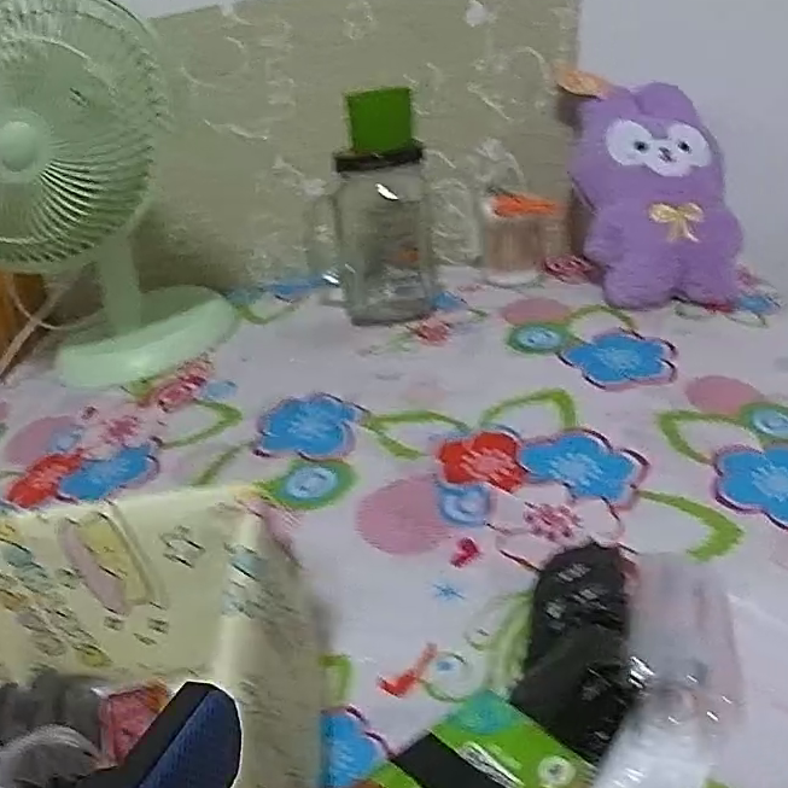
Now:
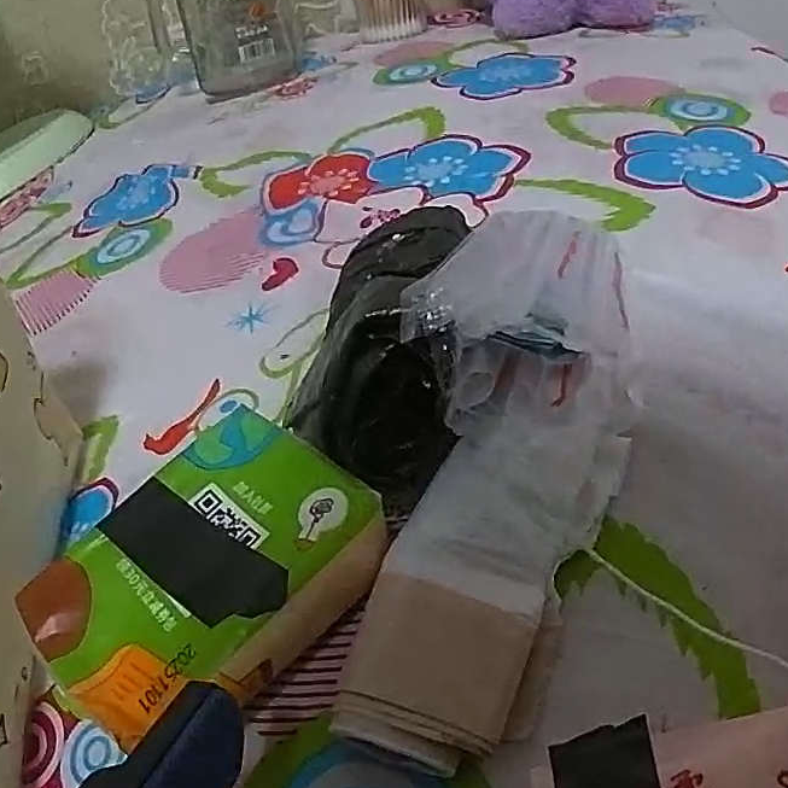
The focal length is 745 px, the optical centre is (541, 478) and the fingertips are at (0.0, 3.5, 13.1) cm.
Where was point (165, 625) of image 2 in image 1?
out of view
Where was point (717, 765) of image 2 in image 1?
out of view
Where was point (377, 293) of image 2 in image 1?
[594, 640]
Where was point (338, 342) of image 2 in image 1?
[568, 668]
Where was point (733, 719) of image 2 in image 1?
out of view
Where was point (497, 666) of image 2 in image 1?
out of view
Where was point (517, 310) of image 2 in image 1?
[680, 663]
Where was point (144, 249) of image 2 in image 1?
[333, 493]
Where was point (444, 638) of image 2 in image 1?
out of view
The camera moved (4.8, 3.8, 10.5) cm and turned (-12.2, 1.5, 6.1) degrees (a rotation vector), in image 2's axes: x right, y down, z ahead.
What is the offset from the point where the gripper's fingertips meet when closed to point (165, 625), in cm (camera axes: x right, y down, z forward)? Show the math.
Same point in image 1: out of view, so can't triangulate
Depth by eye ≈ 12.7 cm
Right of the camera ≈ -7.2 cm
Down from the camera ≈ 2.8 cm
Offset = (right, down, depth) − fingertips = (-7.2, 2.8, 12.7) − (0.0, 3.5, 13.1) = (-7.2, -0.7, -0.4) cm
Would the fingertips close on that exact spot? no
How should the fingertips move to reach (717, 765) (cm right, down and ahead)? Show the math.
Same point in image 1: out of view, so can't triangulate
Depth by eye ≈ 11.3 cm
Right of the camera ≈ 2.9 cm
Down from the camera ≈ 4.7 cm
Offset = (right, down, depth) − fingertips = (2.9, 4.7, 11.3) − (0.0, 3.5, 13.1) = (2.9, 1.2, -1.8) cm
Would the fingertips close on that exact spot? maybe
